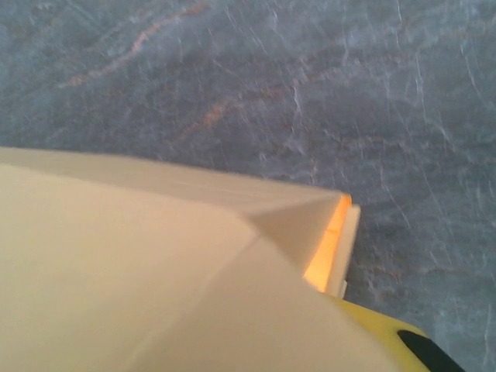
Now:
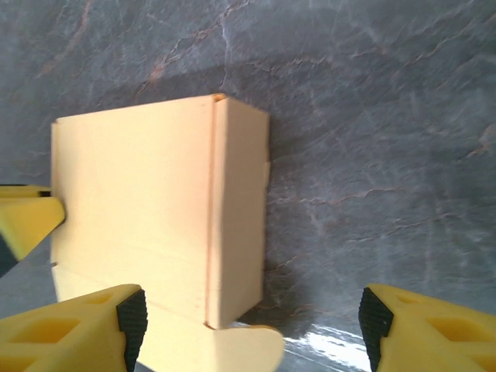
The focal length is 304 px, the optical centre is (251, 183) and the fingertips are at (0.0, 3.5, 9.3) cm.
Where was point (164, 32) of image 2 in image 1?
[229, 80]
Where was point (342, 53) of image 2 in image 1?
[415, 141]
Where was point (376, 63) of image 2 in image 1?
[446, 157]
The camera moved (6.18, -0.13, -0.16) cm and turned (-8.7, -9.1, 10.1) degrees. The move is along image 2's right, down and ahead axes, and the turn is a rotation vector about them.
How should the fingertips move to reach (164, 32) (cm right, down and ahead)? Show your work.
Same point in image 1: (229, 80)
Lens distortion: small
Corrected for the turn = (229, 80) rotated by (8.7, 9.1, -10.1) degrees = (254, 28)
Shift in x = 254 − 164 = 90 px
Pixels from centre = 254 − 251 = 3 px
Depth = (focal length × move right − pixels from centre × move ahead) / shift = (304 × 6.18 − 3 × (-0.16)) / 90 = (1878.72 − (-0.48)) / 90 = 1879.2 / 90 = 20.9 cm
Right of the camera = (x − centre x) × depth / focal length = (164 − 251) × 20.9 / 304 = -6.0 cm
Down from the camera = (y − centre y) × depth / focal length = (32 − 183) × 20.9 / 304 = -10.4 cm
Offset = (right, down, depth) − fingertips = (-6.0, -10.4, 20.9) − (0.0, 3.5, 9.3) = (-6.0, -13.9, 11.6) cm
Between the fingers? no
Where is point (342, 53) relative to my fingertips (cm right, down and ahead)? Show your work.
Same point in image 1: (415, 141)
Lens distortion: small
Corrected for the turn = (415, 141) rotated by (8.7, 9.1, -10.1) degrees = (477, 48)
Shift in x = 477 − 342 = 135 px
Pixels from centre = 477 − 251 = 226 px
Depth = (focal length × move right − pixels from centre × move ahead) / shift = (304 × 6.18 − 226 × (-0.16)) / 135 = (1878.72 − (-36.16)) / 135 = 1914.88 / 135 = 14.2 cm
Right of the camera = (x − centre x) × depth / focal length = (342 − 251) × 14.2 / 304 = 4.3 cm
Down from the camera = (y − centre y) × depth / focal length = (53 − 183) × 14.2 / 304 = -6.1 cm
Offset = (right, down, depth) − fingertips = (4.3, -6.1, 14.2) − (0.0, 3.5, 9.3) = (4.3, -9.6, 4.9) cm
Between the fingers? no
